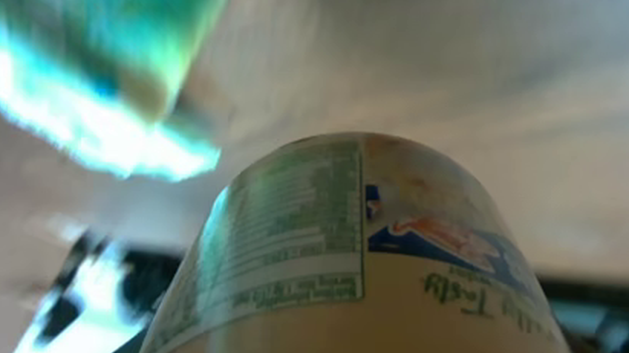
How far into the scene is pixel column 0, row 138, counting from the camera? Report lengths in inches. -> I'd estimate 15.6 in.
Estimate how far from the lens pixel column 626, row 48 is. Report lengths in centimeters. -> Around 10.8 cm.
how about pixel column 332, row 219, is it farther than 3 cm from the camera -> yep
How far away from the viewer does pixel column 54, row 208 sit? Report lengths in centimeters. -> It's about 68.3 cm away.
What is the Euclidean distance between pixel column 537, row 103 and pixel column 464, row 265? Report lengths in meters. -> About 0.091 m apart.
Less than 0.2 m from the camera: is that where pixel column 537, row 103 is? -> yep
